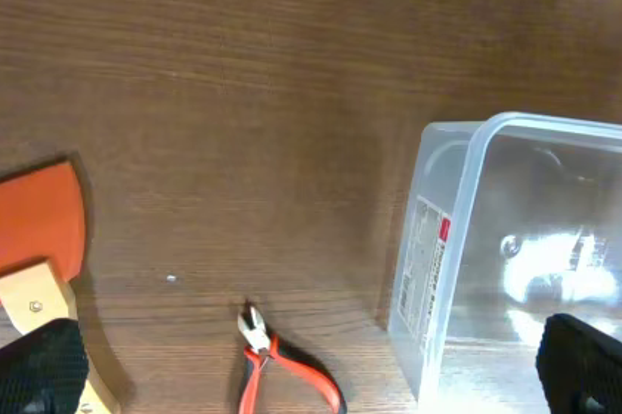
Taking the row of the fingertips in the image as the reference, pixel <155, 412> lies below it.
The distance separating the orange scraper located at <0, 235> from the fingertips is 10.7 inches.
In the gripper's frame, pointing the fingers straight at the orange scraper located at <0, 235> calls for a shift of 7.5 inches to the left and 3.5 inches down.
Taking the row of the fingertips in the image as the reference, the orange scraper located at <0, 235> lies above it.
